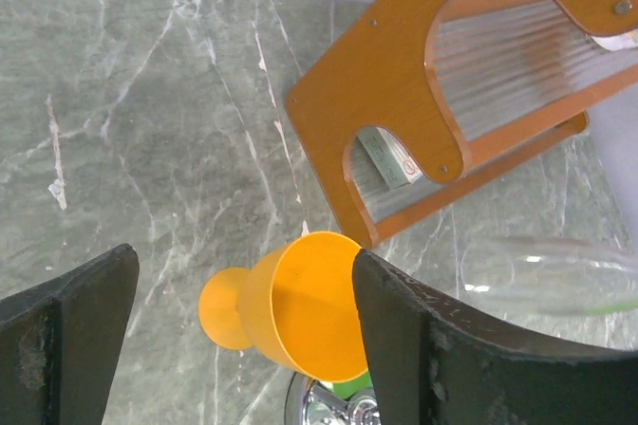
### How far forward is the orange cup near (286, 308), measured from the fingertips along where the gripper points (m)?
0.060 m

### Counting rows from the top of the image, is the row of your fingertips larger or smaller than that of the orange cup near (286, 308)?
Smaller

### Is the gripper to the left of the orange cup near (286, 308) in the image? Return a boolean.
True

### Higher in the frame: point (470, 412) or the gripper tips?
The gripper tips

